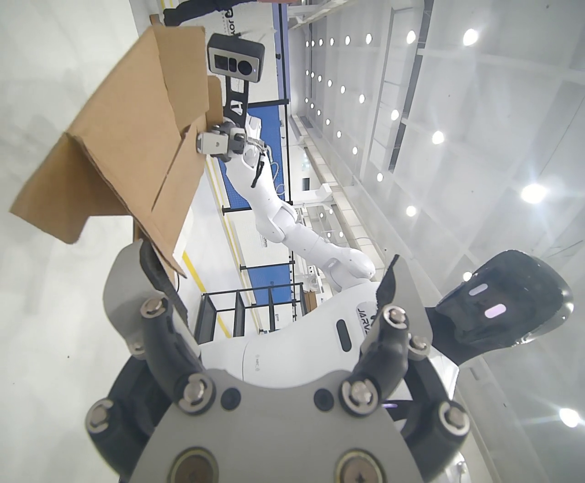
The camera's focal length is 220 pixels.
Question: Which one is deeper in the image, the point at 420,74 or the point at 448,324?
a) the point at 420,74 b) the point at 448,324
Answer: a

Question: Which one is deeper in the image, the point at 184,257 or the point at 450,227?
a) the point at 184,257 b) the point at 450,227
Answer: b

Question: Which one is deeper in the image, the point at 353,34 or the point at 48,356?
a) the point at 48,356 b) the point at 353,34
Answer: b

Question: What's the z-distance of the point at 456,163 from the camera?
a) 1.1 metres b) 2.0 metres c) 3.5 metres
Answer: c

